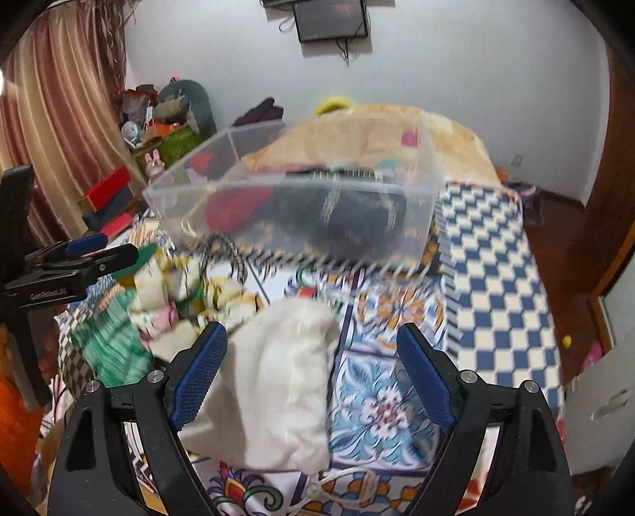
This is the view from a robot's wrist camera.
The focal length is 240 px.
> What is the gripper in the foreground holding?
Nothing; its jaws are open.
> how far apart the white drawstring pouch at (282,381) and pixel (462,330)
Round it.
12 cm
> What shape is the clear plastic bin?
The clear plastic bin is rectangular.
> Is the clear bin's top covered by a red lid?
No, there is no red lid on the bin.
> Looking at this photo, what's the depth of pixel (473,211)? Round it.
21 cm
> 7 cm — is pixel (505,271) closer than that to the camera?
no
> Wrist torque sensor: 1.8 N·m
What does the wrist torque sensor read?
1.8 N·m
